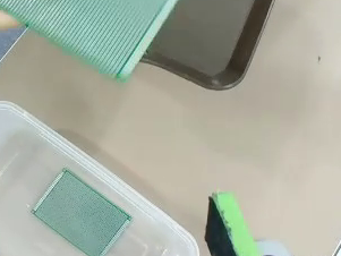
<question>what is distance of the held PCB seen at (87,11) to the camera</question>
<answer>27.7 centimetres.</answer>
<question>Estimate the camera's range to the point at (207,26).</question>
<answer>46.7 centimetres.</answer>
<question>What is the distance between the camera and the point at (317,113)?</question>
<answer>62.3 centimetres.</answer>
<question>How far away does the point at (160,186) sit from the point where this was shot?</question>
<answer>57.4 centimetres.</answer>
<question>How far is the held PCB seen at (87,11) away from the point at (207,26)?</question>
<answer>21.9 centimetres.</answer>
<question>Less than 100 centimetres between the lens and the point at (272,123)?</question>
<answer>Yes.</answer>
